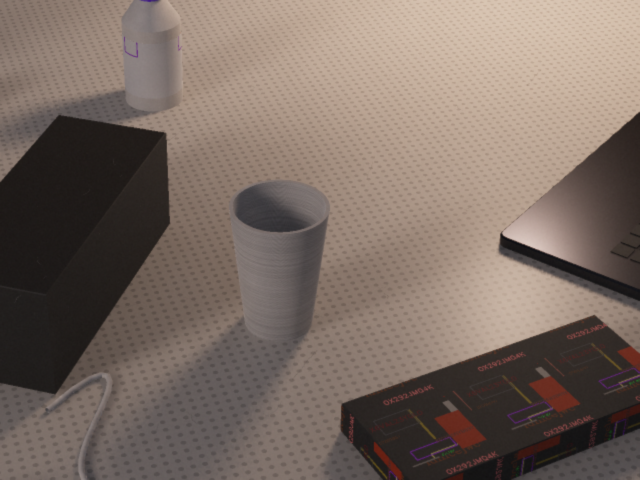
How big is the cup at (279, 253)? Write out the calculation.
Real span ≈ 13.1 cm
Edge pixels: (279, 180), (279, 340)
Span in pixels = 340 − 180 = 160 px
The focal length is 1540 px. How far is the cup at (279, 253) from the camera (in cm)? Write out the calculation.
Depth = focal length × real span ÷ span in pixels = 1540 × 13.1 ÷ 160 = 126.1 cm
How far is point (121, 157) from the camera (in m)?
1.316
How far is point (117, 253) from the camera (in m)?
1.284
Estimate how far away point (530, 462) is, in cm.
113.5
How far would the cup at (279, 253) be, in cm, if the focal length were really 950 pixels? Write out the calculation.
Depth = focal length × real span ÷ span in pixels = 950 × 13.1 ÷ 160 = 77.8 cm
